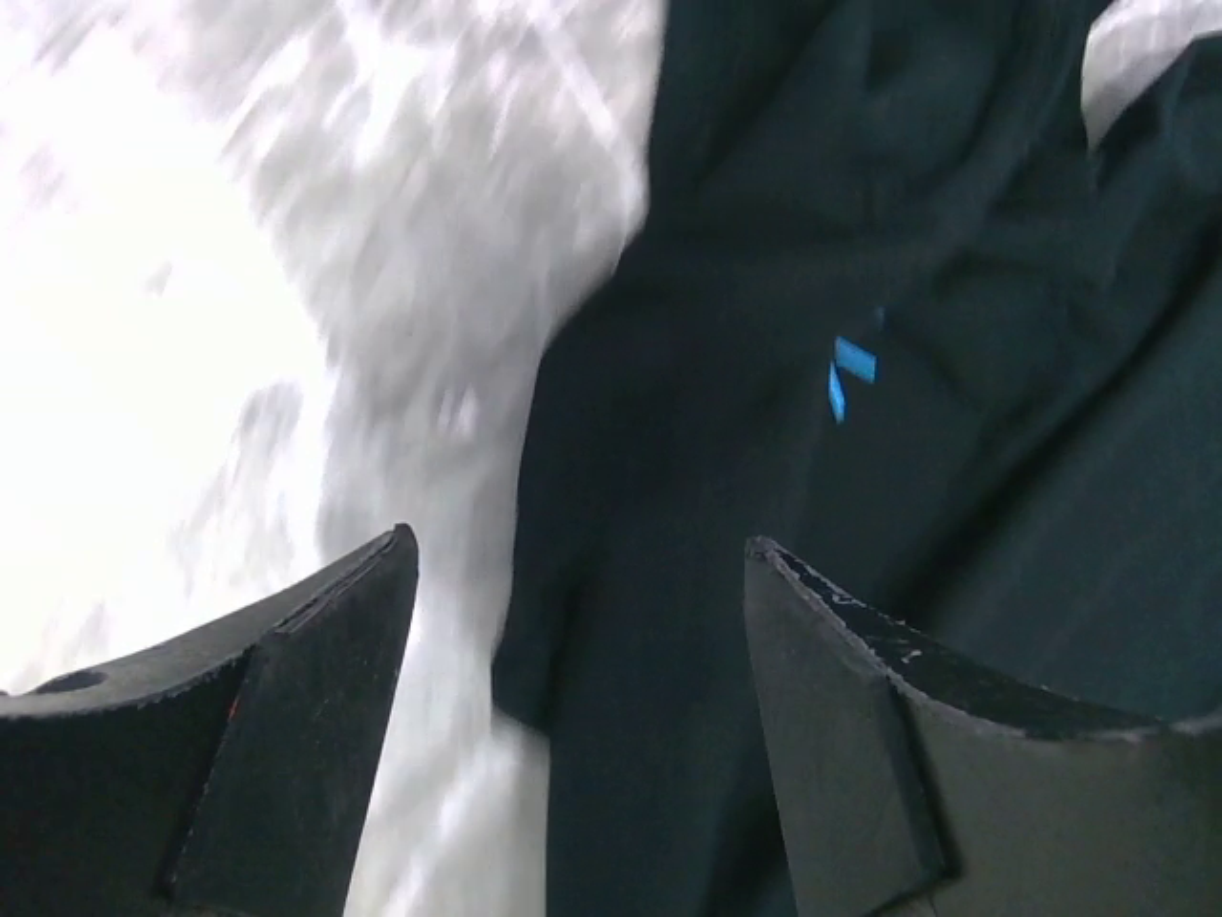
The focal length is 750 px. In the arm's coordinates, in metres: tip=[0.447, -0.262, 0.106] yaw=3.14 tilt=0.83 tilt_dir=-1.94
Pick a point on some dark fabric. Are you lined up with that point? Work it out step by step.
Dark fabric: at (875, 176)
Going straight down, the gripper lands at: (486, 488)
Error right in the image ≈ 0.125 m
Error up in the image ≈ 0.101 m
Image right, in the arm's axes = (cos(yaw), sin(yaw)) = (cos(3.14), sin(3.14)) = (-1.000, 0.002)
Image up, in the arm's axes = (-sin(yaw), cos(yaw)) = (-0.002, -1.000)
Move = error right * image right + error up * image up = 0.125 * (-1.000, 0.002) + 0.101 * (-0.002, -1.000) = (-0.125, -0.101) m
Goal = tip + move = (0.447, -0.262) + (-0.125, -0.101) = (0.322, -0.363) m
Distance to move = sqrt((-0.125)^2 + (-0.101)^2) = 0.161 m
Lined up (within 0.02 m)? 0.161 >= 0.02, so no
